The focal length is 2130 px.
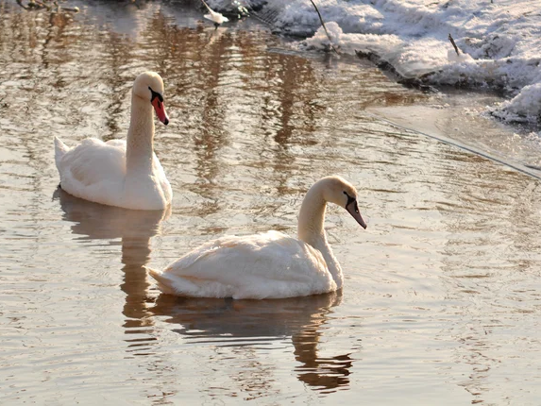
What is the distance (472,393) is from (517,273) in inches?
167

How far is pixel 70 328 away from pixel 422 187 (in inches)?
304

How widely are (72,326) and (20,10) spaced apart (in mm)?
30067

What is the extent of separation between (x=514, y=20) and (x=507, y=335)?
20380mm

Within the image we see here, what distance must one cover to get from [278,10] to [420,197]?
24377mm

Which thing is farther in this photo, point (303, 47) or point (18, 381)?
point (303, 47)

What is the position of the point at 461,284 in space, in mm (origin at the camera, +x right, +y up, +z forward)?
(1382, -592, 15436)

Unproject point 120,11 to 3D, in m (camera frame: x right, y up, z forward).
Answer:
(-3.07, 3.91, 43.60)

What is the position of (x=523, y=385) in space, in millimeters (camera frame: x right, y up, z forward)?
(1432, -1034, 12053)

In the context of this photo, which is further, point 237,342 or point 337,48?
point 337,48

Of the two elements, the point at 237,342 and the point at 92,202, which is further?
the point at 92,202

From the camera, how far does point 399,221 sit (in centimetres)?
1836

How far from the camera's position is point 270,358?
12.8 meters

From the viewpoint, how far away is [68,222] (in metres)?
18.5

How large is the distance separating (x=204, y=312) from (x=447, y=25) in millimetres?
22049

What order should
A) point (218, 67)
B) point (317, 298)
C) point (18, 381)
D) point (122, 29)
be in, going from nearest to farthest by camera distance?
point (18, 381) → point (317, 298) → point (218, 67) → point (122, 29)

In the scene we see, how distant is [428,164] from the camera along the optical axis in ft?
72.9

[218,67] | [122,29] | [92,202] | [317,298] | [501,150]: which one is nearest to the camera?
[317,298]

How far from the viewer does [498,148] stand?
24013 mm

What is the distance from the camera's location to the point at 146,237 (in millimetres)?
17861

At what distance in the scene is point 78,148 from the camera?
20.8 metres

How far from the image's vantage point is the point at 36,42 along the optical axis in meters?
34.9

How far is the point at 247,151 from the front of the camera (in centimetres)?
2258
